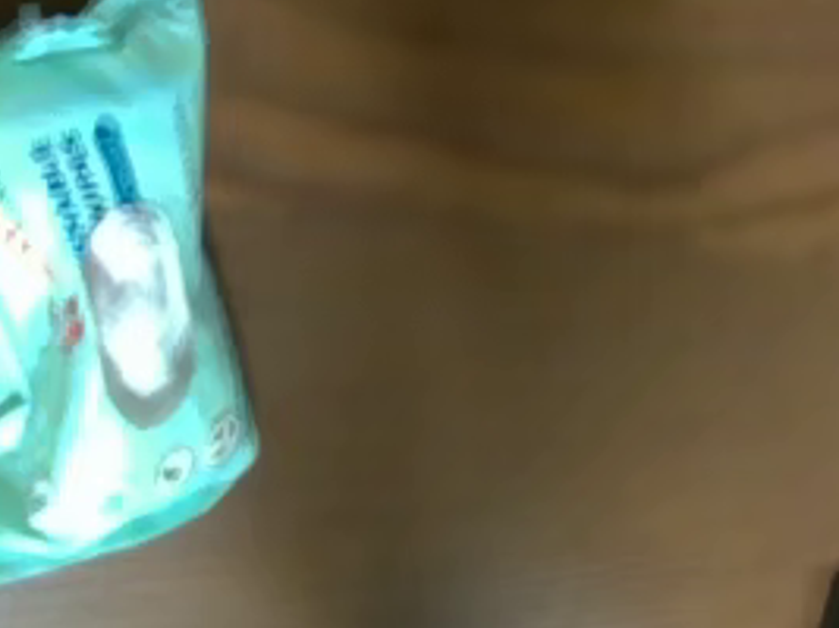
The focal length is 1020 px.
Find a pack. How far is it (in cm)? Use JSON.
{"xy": [83, 277], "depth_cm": 19.1}
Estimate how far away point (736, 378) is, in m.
0.344
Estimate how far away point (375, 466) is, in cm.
28.3
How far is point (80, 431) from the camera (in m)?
0.196
